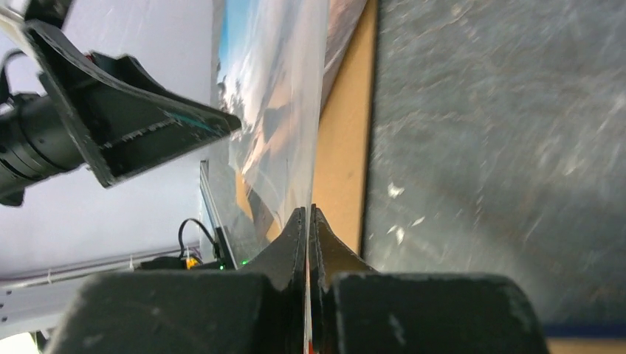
closer to camera (the surface at column 598, row 233 vs the surface at column 240, row 181) - The surface at column 598, row 233.
the surface at column 43, row 321 range from camera - 41.7 centimeters.
proximity winner the surface at column 71, row 268 vs the surface at column 623, row 218 - The surface at column 623, row 218.
the surface at column 602, row 198 depth - 9.7 centimeters.
lens-to-surface at column 594, row 317 distance - 10.2 centimeters.
the surface at column 598, row 233 distance from the surface at column 602, row 198 - 1.1 centimeters.
real distance the surface at column 240, row 181 to the surface at column 594, row 317 - 39.6 centimeters.
spatial distance the surface at column 623, row 218 to the surface at column 71, row 268 - 97.7 centimeters.
